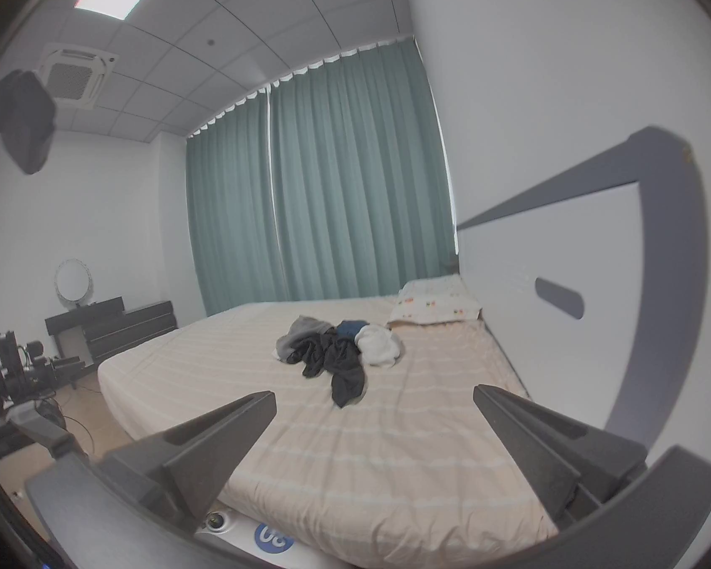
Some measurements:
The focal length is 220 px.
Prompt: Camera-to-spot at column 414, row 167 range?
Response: 5.5 feet

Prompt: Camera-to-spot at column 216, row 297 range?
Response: 8.9 feet

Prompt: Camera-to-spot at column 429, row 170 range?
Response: 5.4 feet

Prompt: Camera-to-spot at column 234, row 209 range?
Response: 7.7 feet

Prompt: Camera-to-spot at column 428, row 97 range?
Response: 4.9 feet

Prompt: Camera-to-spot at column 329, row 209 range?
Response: 6.5 feet

